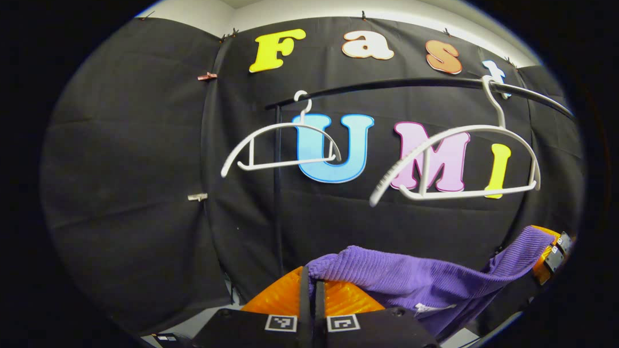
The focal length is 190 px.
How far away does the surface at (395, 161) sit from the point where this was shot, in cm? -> Roughly 65.5cm from the viewpoint.
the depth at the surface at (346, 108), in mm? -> I'd say 673mm.
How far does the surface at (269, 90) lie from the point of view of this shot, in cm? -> Around 74.0cm.
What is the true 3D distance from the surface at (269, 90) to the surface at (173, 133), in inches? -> Close to 20.0in.
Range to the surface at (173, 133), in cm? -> The surface at (173, 133) sits about 66.9cm away.
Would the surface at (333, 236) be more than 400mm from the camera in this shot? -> yes
